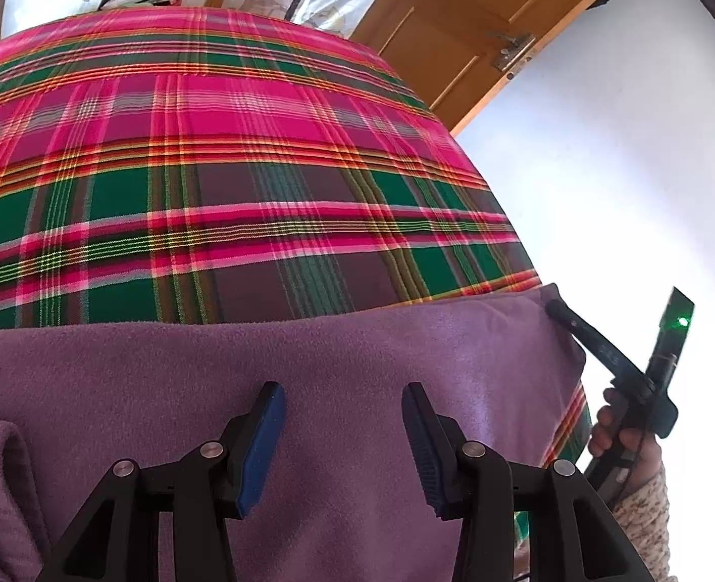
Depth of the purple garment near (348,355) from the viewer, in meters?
0.136 metres
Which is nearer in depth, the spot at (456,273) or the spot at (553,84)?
the spot at (456,273)
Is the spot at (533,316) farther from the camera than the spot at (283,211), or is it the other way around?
the spot at (533,316)
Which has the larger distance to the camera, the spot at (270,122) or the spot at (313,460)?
the spot at (270,122)
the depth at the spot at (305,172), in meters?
0.201 metres
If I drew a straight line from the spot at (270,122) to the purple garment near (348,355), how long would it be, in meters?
0.188 metres
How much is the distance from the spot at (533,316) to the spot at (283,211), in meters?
0.224 metres
